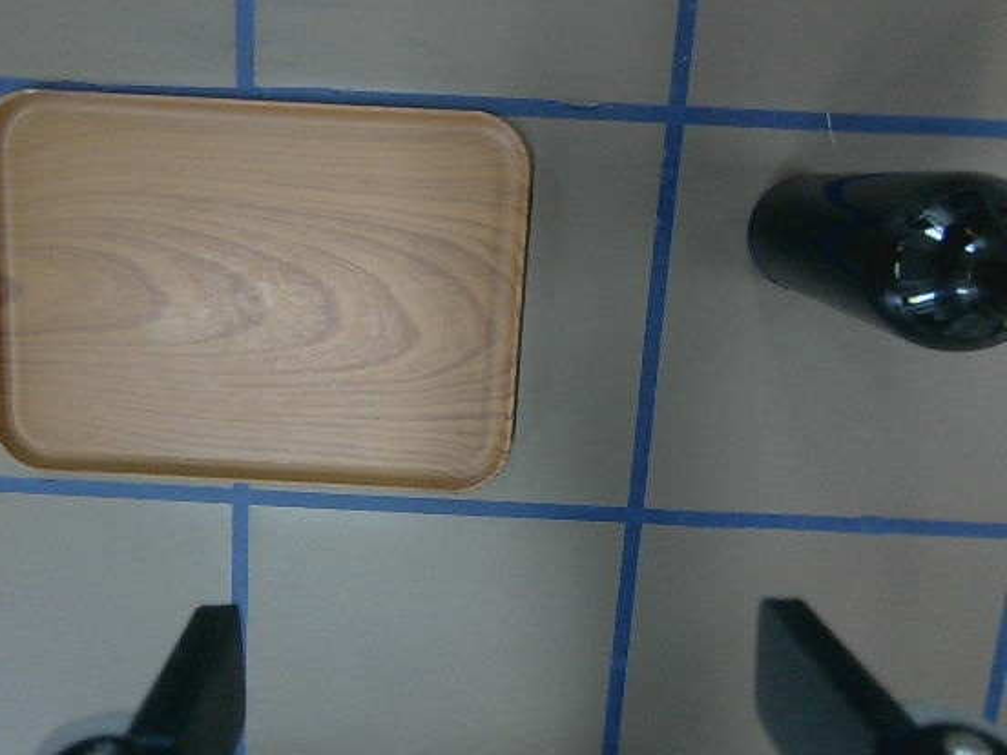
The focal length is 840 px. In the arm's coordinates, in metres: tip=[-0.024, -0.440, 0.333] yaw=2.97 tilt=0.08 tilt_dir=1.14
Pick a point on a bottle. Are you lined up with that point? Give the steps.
Bottle: at (903, 248)
Going straight down, the gripper lands at: (460, 313)
Error right in the picture ≈ 0.174 m
Error up in the picture ≈ 0.051 m
Picture right, in the arm's axes = (cos(yaw), sin(yaw)) = (cos(2.97), sin(2.97)) = (-0.985, 0.171)
Picture up, in the arm's axes = (-sin(yaw), cos(yaw)) = (-0.171, -0.985)
Move = error right × picture right + error up × picture up = 0.174 × (-0.985, 0.171) + 0.051 × (-0.171, -0.985) = (-0.180, -0.020) m
New position = tip + move = (-0.024, -0.440) + (-0.180, -0.020) = (-0.204, -0.460) m
Distance to move = √((-0.180)² + (-0.020)²) = 0.181 m
Lined up (within 0.02 m)? 0.181 ≥ 0.02, so no
